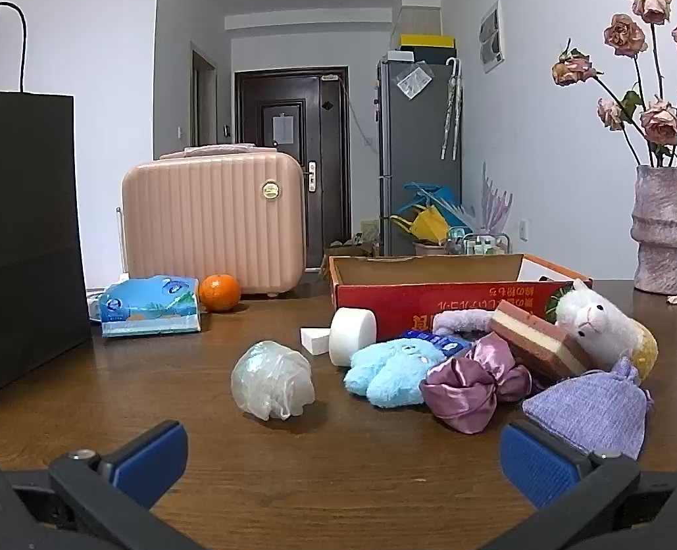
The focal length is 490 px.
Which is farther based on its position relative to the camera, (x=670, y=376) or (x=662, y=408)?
(x=670, y=376)

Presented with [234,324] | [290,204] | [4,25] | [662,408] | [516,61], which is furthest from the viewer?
[4,25]

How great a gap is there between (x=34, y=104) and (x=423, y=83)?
3.10 meters

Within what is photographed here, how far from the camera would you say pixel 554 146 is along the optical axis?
1.78 m

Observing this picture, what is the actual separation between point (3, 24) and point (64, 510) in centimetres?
396.8

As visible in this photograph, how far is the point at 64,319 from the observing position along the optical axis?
21.89 inches

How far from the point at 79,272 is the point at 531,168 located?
76.26 inches

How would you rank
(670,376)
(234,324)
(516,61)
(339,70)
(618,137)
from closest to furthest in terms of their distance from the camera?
1. (670,376)
2. (234,324)
3. (618,137)
4. (516,61)
5. (339,70)

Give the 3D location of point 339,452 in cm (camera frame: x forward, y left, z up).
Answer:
(34.1, -0.1, -12.9)

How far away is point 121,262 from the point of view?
297.5 centimetres

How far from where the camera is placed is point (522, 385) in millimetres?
397

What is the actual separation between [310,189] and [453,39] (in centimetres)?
233.3

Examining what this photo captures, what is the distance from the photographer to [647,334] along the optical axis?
390 millimetres

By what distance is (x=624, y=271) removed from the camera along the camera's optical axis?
4.264ft

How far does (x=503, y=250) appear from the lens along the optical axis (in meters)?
2.35

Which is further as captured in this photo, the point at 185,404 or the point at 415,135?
the point at 415,135

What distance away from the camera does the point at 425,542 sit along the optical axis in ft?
0.79

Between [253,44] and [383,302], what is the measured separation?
4943 millimetres

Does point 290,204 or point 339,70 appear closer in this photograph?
point 290,204

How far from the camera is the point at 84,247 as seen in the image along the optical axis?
9.654 feet

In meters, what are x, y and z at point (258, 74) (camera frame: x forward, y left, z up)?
(4.851, 0.845, 2.119)

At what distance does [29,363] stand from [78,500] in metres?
0.52

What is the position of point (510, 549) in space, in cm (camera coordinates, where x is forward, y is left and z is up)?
(6.2, -2.6, -4.0)
